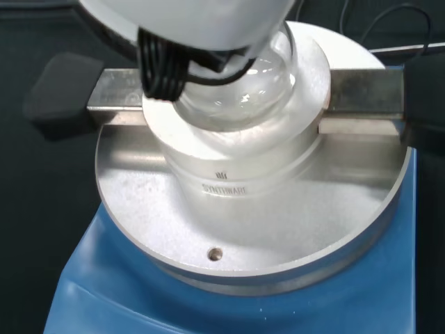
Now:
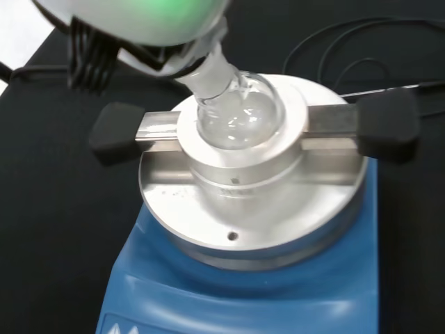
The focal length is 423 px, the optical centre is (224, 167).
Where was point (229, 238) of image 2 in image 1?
[212, 257]
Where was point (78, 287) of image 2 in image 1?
[33, 283]
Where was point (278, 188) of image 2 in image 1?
[283, 186]
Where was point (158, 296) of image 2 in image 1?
[116, 322]
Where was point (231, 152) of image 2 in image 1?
[217, 135]
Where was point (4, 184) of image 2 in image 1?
out of view
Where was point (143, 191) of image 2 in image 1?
[99, 180]
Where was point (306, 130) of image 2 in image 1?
[328, 106]
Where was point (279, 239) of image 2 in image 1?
[282, 262]
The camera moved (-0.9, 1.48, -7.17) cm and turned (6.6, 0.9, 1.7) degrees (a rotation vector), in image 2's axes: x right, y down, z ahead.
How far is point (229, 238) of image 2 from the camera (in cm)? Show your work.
Same point in image 1: (212, 257)
Lens distortion: small
With the camera's turn undone = (212, 257) rotated by (-6.6, -0.9, -1.7) degrees = (208, 310)
Disparity in y = 310 - 238 = 72 px
Pixels from centre = 310 - 167 = 143 px
Depth = (focal length * move down - pixels from centre * move ahead) / disparity = (423 * 1.48 - 143 * (-7.17)) / 72 = (626.04 - (-1025.31)) / 72 = 1651.35 / 72 = 22.9 cm
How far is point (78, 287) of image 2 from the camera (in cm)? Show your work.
Same point in image 1: (33, 283)
Lens distortion: small
With the camera's turn undone = (33, 283) rotated by (-6.6, -0.9, -1.7) degrees = (21, 345)
Disparity in y = 345 - 287 = 58 px
Pixels from centre = 345 - 167 = 178 px
Depth = (focal length * move down - pixels from centre * move ahead) / disparity = (423 * 1.48 - 178 * (-7.17)) / 58 = (626.04 - (-1276.26)) / 58 = 1902.3 / 58 = 32.8 cm
